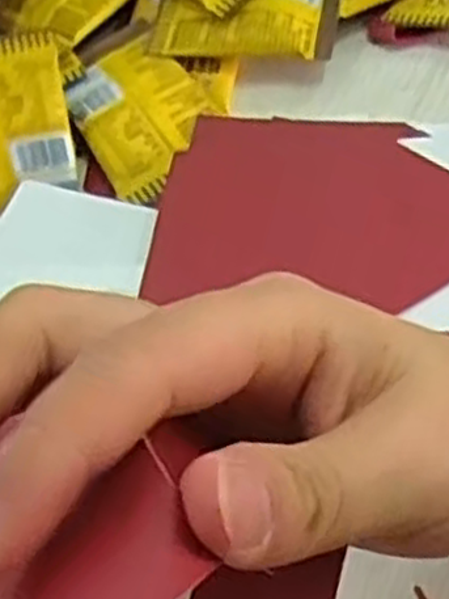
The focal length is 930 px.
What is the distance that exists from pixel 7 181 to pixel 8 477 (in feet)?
1.181

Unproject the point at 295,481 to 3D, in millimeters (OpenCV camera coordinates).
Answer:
(11, 29, 145)

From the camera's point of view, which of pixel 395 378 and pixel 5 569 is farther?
pixel 395 378

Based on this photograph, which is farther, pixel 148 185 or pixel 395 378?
pixel 148 185

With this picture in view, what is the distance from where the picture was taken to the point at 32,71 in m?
0.475

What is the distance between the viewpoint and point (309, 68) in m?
0.486

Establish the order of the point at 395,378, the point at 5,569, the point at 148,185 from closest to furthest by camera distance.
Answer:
the point at 5,569
the point at 395,378
the point at 148,185

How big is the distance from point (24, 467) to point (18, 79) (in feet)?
1.223

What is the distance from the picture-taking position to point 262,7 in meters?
0.486

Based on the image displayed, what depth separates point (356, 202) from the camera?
0.418 metres

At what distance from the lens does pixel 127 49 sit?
49.8cm

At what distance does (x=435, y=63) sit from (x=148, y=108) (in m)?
0.146

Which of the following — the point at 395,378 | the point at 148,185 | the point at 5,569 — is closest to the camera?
the point at 5,569

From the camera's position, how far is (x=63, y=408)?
5.36 inches

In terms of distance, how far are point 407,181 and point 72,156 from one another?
167 mm

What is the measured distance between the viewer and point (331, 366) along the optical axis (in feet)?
0.537

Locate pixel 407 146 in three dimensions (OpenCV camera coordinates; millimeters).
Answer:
(82, -68, 413)

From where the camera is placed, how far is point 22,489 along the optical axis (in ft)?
0.429

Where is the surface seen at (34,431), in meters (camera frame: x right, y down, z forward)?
(-0.027, 0.019, 0.135)

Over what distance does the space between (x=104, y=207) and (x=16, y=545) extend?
334mm

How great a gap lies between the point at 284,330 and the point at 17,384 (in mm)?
47

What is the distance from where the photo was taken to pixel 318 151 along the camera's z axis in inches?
17.38
